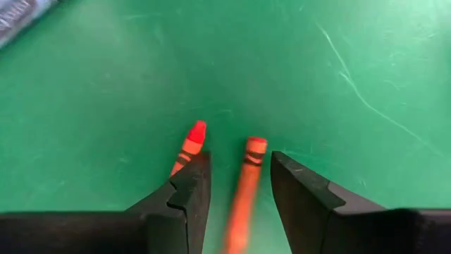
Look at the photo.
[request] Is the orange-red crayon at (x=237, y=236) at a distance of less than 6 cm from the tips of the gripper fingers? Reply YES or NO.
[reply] YES
